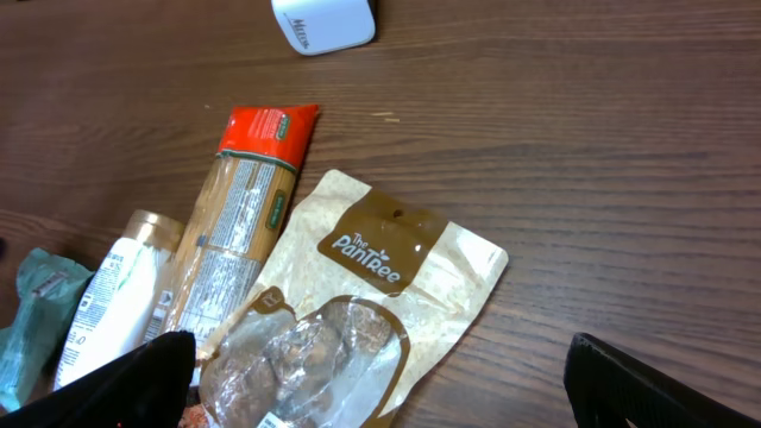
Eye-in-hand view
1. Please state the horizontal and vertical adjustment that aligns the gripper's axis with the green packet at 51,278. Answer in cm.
left 29.7 cm / down 12.8 cm
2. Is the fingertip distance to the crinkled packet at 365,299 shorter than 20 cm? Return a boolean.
true
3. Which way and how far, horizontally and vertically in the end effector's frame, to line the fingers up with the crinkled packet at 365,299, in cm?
left 0.8 cm / down 8.0 cm
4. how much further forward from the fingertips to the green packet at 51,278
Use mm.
approximately 216 mm
